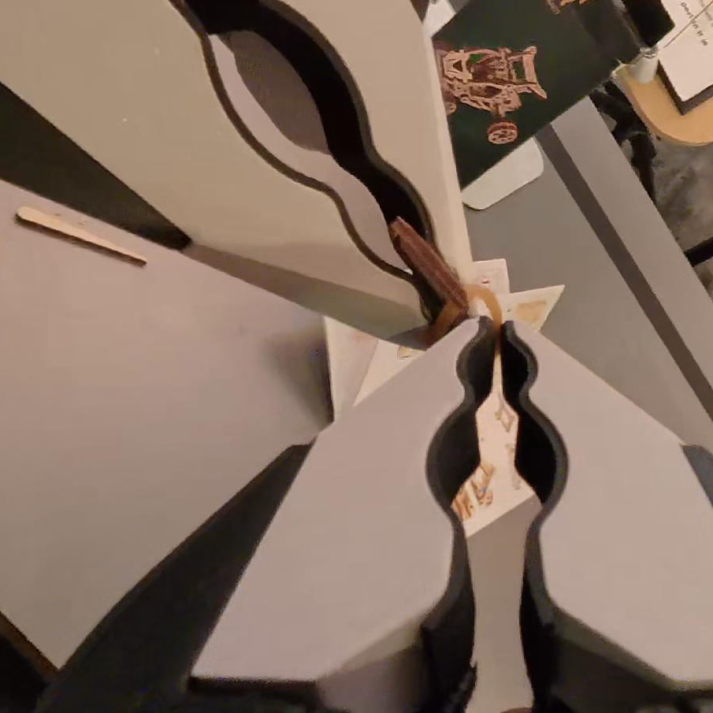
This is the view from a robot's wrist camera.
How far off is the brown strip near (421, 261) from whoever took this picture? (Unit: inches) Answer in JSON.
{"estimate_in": 5.0}

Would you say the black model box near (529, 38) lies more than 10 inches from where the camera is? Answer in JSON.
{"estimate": true}

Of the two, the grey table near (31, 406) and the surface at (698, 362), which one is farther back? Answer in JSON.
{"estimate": "surface at (698, 362)"}

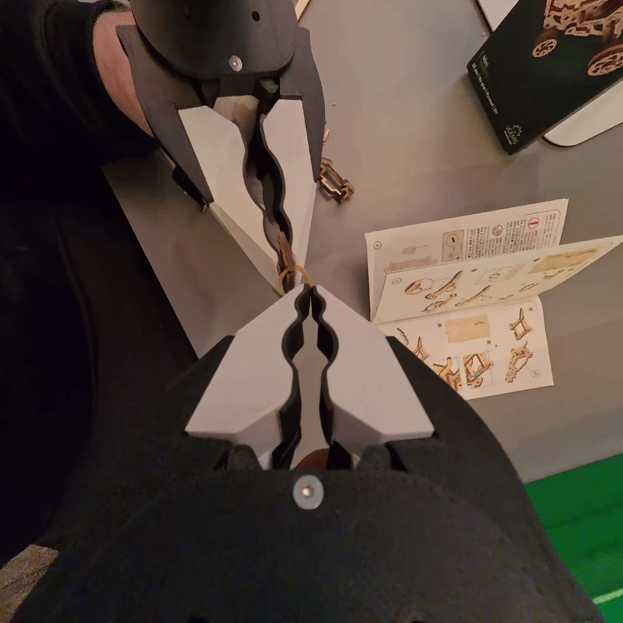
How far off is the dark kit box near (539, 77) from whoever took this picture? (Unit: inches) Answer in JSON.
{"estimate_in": 8.0}

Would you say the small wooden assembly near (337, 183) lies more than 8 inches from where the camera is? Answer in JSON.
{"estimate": true}

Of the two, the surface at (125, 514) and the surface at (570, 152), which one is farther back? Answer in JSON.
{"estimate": "surface at (570, 152)"}

